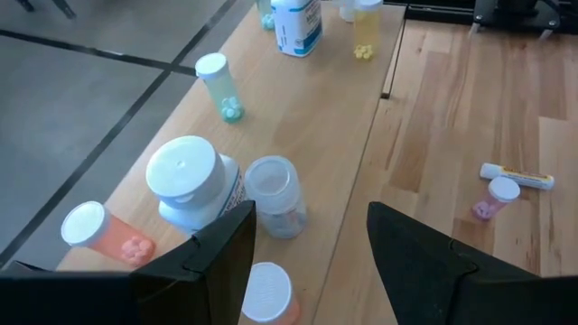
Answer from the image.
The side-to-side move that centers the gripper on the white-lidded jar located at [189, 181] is 6.3 cm left.
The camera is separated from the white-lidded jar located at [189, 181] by 15.1 cm.
